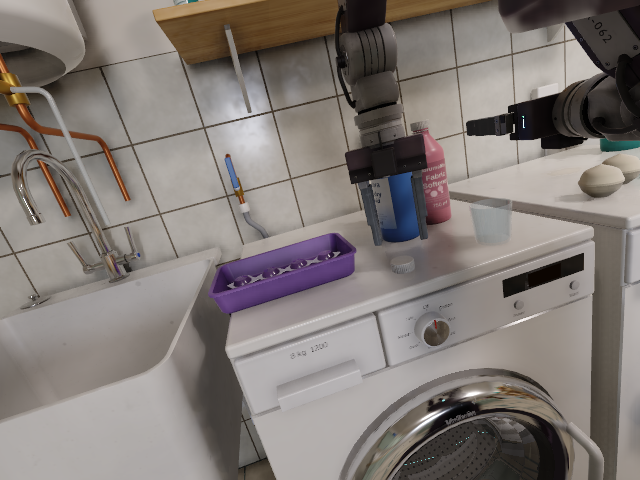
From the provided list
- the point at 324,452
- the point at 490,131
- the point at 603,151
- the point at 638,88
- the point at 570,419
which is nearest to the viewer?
the point at 638,88

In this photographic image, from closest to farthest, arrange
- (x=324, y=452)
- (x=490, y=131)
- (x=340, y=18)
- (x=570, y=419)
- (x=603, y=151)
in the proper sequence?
(x=340, y=18) < (x=490, y=131) < (x=324, y=452) < (x=570, y=419) < (x=603, y=151)

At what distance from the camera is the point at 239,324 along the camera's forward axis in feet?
1.539

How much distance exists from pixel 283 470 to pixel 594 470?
51.0 centimetres

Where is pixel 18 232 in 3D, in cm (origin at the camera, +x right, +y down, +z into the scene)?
(-82.9, -2.1, 84.4)

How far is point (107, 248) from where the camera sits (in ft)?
2.757

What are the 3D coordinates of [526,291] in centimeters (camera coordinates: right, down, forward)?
(33.1, 8.2, 49.1)

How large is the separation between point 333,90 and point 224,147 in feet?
1.195

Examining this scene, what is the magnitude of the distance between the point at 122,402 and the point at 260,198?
0.656m

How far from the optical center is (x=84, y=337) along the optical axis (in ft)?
2.700

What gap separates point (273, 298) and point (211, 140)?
58.2cm

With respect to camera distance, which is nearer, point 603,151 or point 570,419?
point 570,419

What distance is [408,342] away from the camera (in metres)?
0.470

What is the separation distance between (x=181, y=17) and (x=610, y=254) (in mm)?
882

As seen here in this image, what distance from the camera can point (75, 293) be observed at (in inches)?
32.98

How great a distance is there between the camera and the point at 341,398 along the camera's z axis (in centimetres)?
47.6

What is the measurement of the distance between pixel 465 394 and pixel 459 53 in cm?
97.8

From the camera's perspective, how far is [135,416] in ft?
1.307

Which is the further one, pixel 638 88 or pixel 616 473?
pixel 616 473

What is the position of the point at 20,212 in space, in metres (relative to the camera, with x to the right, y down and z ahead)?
(-0.813, -0.075, 0.834)

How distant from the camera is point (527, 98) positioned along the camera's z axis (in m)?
1.042

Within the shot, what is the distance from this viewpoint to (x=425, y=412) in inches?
18.55
